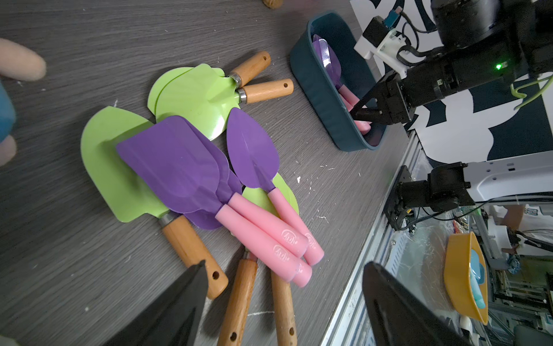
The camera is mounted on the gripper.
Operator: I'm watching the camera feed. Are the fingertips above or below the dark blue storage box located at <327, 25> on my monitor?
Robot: Below.
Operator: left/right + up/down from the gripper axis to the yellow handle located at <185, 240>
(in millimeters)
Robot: Left 89 millimeters, down 50 millimeters.
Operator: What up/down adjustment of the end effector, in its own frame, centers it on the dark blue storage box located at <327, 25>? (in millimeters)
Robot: Up 146 millimeters.
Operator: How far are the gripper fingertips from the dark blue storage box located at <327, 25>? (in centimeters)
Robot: 41.8 centimeters.
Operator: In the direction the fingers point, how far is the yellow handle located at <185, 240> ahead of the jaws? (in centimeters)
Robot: 6.8 centimeters.
